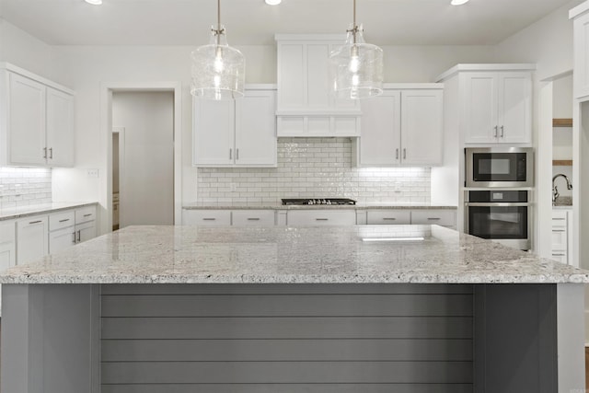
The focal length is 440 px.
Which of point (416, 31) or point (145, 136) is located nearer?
point (416, 31)

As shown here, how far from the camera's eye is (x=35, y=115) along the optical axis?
431cm

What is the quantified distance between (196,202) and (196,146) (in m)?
0.71

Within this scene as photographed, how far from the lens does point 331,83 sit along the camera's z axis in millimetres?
2404

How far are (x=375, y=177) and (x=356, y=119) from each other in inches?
32.1

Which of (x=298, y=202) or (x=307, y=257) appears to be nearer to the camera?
(x=307, y=257)

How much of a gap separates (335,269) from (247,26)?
11.9 ft

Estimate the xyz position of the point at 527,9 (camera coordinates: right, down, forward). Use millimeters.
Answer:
(2132, -1707, 4035)

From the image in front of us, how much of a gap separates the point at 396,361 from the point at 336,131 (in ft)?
10.2

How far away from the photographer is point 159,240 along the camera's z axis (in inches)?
86.1

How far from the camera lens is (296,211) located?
14.8 feet

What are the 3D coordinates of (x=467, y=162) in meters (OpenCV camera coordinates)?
(1.74, -0.34, 4.46)

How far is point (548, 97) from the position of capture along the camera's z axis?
437 cm

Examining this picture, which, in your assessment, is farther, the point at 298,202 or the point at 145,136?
the point at 145,136

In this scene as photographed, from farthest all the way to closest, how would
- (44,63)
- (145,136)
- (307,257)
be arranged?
(145,136)
(44,63)
(307,257)

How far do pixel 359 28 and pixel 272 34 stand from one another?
8.59ft

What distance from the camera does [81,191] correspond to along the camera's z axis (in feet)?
17.0

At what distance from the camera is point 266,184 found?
5184 millimetres

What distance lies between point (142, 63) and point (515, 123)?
4.12 meters

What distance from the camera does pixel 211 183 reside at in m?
5.17

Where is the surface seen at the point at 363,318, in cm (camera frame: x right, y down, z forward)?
(31, 54, 196)

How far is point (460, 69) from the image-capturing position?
174 inches

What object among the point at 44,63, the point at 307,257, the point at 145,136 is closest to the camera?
the point at 307,257
